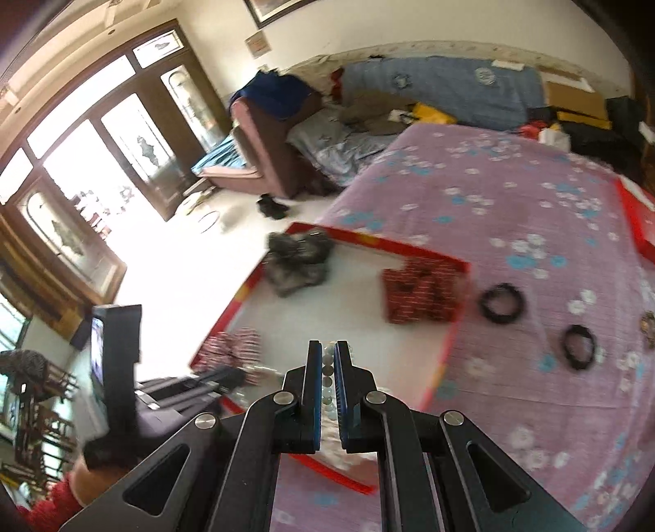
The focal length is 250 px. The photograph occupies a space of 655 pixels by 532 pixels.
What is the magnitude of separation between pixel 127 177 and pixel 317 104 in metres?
2.506

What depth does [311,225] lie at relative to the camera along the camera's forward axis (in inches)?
14.41

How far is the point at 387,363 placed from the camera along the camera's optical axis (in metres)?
0.246

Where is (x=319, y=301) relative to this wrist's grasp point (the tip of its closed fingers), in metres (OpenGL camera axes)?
(-0.006, 0.013, -0.184)

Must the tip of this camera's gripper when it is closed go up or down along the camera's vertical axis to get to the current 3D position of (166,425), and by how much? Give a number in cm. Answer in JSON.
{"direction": "down", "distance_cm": 5.5}

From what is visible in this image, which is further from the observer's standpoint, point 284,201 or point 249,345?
point 284,201

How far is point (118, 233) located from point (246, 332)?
3930 millimetres

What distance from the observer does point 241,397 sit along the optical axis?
0.261 metres

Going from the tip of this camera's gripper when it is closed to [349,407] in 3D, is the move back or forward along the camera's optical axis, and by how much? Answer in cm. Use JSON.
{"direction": "back", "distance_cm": 5.2}

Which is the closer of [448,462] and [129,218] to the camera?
[448,462]

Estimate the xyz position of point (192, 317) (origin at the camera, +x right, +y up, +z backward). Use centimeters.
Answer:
(-90.5, -24.2, -156.5)

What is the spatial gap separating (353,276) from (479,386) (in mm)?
203

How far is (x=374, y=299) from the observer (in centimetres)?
29.2

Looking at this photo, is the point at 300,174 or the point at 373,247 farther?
the point at 300,174

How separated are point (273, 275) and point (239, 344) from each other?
9.9 centimetres

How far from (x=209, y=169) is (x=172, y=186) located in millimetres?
981

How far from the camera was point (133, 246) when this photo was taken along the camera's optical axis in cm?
281.9

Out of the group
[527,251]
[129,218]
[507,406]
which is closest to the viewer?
[507,406]

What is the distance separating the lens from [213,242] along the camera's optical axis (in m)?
2.039

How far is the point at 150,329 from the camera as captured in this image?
1.673 m

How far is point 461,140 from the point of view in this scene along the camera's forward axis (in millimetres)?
462

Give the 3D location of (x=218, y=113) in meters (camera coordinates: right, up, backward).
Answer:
(-1.487, 2.388, -2.747)

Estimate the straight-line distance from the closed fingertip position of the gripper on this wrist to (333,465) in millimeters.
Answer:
155

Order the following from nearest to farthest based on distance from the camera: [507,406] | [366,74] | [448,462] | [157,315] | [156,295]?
[448,462], [507,406], [366,74], [157,315], [156,295]

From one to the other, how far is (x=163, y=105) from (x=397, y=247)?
3561 mm

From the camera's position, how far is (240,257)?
1757 millimetres

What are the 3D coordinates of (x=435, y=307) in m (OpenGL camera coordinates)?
(0.116, -0.026, -0.242)
